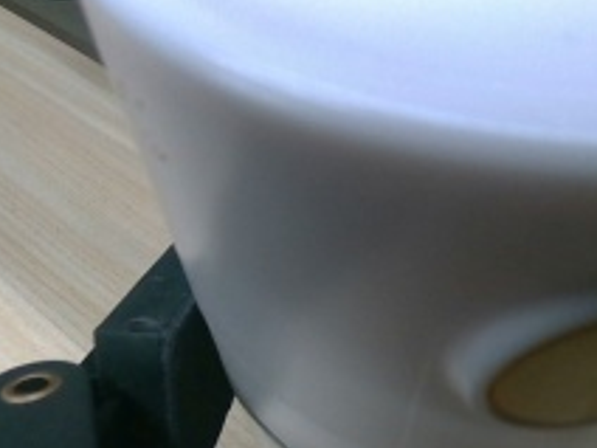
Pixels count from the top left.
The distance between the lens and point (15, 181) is 7 inches.
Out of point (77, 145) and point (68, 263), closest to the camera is point (68, 263).
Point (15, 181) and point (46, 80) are 2 inches apart.
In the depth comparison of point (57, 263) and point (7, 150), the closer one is point (57, 263).
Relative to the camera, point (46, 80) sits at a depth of 8 inches.
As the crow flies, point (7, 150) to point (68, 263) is 2 inches.
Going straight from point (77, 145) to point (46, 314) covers 2 inches.
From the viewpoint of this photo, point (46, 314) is 6 inches away.
